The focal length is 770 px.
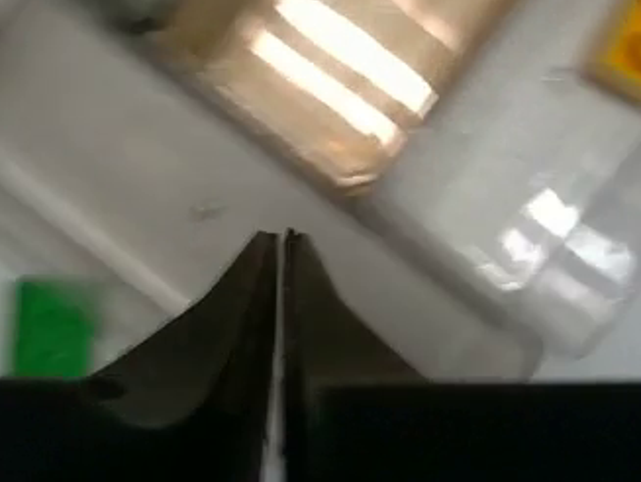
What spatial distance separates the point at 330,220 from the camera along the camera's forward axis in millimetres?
293

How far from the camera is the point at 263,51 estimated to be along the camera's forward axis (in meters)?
0.287

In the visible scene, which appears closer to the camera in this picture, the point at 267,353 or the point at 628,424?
the point at 628,424

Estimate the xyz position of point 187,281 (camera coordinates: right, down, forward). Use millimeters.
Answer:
(-51, 15, 298)

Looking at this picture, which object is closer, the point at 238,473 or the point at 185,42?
the point at 238,473

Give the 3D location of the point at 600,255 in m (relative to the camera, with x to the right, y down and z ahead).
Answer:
(0.105, 0.005, 0.290)

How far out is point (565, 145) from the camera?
0.286m

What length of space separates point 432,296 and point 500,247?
0.104 feet

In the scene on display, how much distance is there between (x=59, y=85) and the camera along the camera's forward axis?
29.3cm

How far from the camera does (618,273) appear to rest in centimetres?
29.0

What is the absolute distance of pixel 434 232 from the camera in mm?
291

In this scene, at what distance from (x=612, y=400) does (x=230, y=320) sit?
0.230 feet

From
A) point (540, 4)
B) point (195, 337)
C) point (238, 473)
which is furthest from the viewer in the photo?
point (540, 4)

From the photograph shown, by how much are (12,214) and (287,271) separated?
0.680ft

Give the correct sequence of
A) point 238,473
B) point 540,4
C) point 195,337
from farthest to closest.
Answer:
point 540,4, point 195,337, point 238,473

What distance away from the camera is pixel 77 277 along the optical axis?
11.80 inches

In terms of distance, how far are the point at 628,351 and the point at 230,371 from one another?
0.801 feet

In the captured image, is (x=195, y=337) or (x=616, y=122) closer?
(x=195, y=337)

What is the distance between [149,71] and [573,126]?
0.162 meters

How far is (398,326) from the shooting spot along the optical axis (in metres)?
0.295

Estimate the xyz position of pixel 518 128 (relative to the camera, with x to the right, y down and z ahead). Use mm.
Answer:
(74, -43, 286)

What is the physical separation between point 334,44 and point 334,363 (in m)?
0.218

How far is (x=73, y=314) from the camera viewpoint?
11.47 inches
